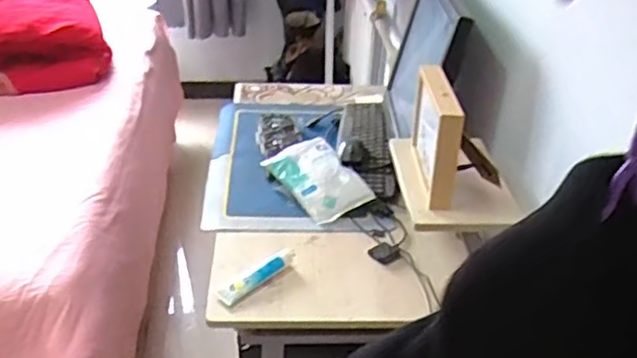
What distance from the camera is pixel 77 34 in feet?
7.566

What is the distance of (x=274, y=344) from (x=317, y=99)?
0.904 meters

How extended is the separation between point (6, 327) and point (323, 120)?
3.044 feet

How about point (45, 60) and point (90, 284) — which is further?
point (45, 60)

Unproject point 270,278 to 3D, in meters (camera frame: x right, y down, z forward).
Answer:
(-0.088, 0.181, 1.202)

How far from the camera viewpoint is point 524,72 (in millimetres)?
1315

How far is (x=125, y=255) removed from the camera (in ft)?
5.804

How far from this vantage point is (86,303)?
1.426 meters

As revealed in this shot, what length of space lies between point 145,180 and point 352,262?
3.376 ft

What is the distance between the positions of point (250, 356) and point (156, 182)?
1.129m

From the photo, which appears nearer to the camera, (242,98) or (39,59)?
(242,98)

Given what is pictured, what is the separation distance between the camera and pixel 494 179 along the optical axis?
1.120 metres

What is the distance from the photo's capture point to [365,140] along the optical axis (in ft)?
5.462

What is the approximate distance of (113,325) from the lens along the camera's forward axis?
1.600 metres

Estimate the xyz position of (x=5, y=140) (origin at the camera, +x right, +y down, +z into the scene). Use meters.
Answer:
(-0.933, -0.113, 1.967)

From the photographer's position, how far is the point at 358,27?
255.9cm

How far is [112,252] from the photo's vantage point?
1668mm

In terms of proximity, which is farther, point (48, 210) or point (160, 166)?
point (160, 166)

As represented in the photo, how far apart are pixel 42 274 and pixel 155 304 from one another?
2.380 feet

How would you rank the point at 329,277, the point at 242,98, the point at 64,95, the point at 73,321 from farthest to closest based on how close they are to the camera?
the point at 64,95 → the point at 242,98 → the point at 73,321 → the point at 329,277

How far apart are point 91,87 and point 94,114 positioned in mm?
202

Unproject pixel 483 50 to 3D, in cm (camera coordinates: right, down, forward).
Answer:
(35.5, -27.6, 142.3)

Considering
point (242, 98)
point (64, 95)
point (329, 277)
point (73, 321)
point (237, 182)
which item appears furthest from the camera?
point (64, 95)
